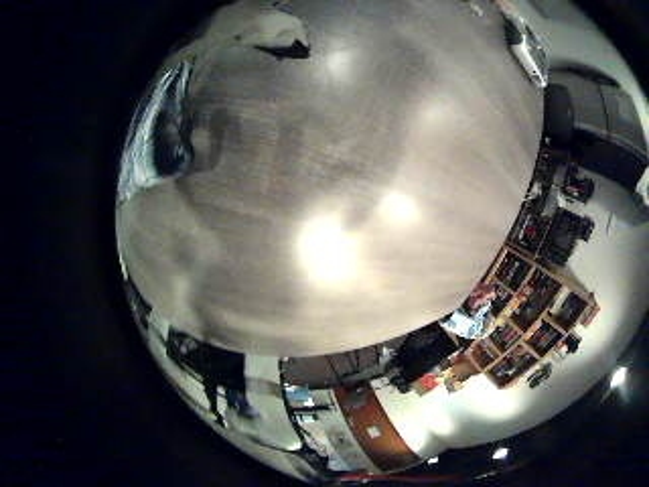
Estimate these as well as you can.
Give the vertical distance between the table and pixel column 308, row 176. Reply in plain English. It's 0.0 cm up.
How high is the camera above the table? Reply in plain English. The camera is at 14.3 cm.
